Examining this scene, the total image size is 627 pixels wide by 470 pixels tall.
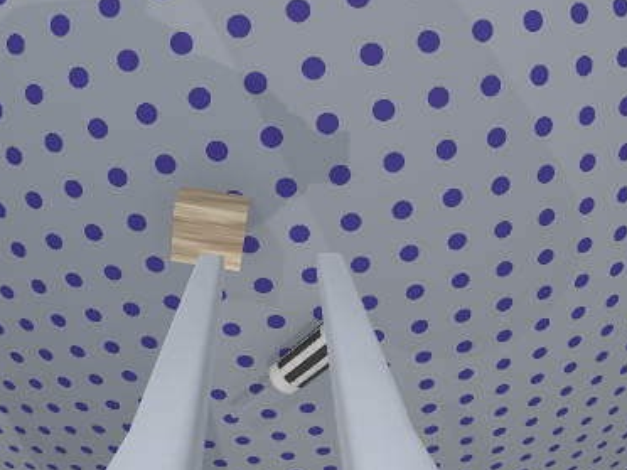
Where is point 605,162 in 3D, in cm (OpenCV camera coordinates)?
(12.7, -2.8, 18.9)

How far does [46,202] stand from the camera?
188 mm

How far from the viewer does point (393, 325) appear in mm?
226

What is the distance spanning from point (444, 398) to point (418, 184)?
0.130 metres

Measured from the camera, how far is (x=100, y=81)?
0.164m

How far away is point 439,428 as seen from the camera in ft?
0.885

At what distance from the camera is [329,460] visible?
281 millimetres

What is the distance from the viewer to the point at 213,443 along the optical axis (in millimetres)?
269

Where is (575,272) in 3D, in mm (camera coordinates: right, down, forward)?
(126, 20, 218)

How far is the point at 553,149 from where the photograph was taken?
0.185 metres

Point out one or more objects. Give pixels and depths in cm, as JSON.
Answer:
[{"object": "block", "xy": [209, 226], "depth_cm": 18.1}, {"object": "screwdriver", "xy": [295, 368], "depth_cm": 21.6}]

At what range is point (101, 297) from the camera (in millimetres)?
213
